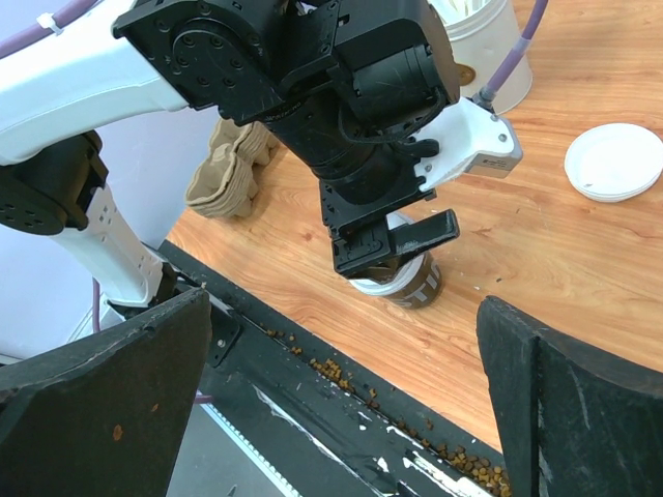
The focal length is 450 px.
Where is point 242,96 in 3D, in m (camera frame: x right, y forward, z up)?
(-0.047, 0.240, 0.081)

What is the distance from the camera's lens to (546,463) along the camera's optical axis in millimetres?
89

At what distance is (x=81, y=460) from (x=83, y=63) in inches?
9.28

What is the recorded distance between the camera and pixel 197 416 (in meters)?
0.62

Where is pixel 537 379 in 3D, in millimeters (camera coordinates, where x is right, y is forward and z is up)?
(45, 93, -28)

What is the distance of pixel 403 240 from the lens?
13.20 inches

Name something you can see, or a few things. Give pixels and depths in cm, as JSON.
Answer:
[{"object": "loose white lid", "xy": [614, 163], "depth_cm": 43.9}]

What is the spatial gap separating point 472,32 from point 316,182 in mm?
327

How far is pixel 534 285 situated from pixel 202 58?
381mm

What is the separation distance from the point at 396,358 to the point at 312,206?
0.959 ft

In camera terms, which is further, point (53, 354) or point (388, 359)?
point (388, 359)

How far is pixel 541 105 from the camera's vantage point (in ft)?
1.80

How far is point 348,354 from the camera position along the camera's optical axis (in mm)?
537

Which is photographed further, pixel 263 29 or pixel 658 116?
pixel 658 116

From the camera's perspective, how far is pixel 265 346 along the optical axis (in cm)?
61.6

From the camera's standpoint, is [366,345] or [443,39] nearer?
[443,39]

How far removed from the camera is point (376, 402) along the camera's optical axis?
49.9 centimetres

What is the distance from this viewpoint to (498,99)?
0.56 metres
